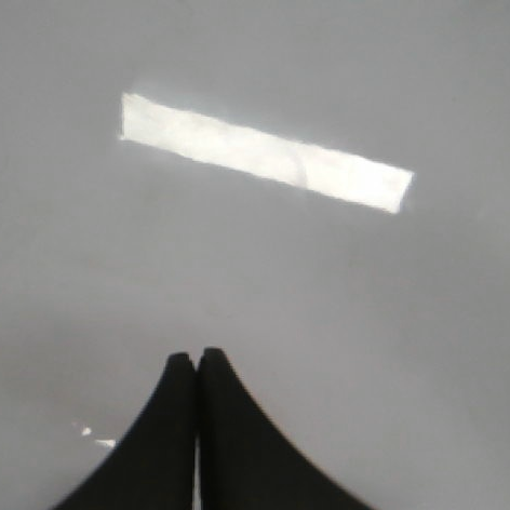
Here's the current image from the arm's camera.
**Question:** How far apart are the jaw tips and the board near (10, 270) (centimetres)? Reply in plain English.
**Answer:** The gap is 11.1 centimeters.

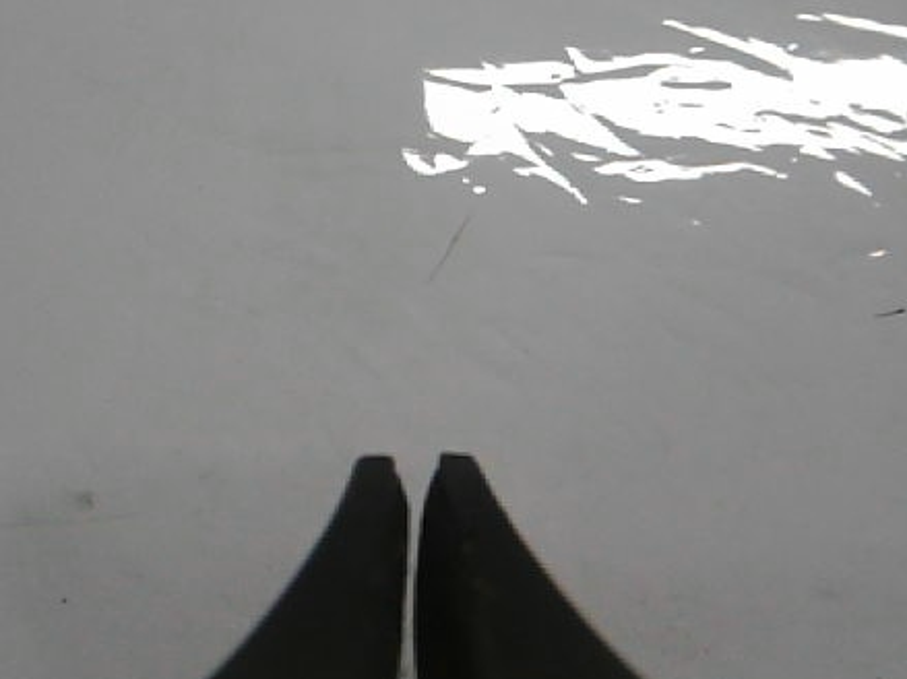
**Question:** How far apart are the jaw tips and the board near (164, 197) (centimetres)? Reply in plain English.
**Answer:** The gap is 11.6 centimeters.

